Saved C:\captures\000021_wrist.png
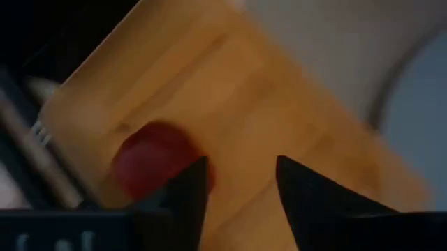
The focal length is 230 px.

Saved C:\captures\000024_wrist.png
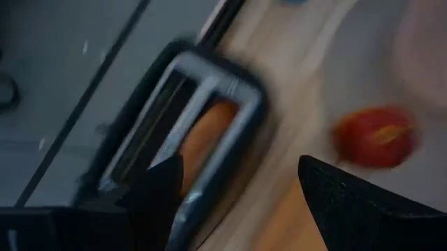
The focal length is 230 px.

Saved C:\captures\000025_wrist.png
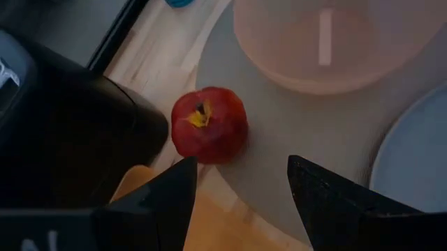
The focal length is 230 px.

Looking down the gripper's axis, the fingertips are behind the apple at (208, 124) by 3.3 inches.
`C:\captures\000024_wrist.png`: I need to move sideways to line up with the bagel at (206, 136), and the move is 1.0 inches left.
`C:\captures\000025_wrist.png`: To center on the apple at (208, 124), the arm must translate left.
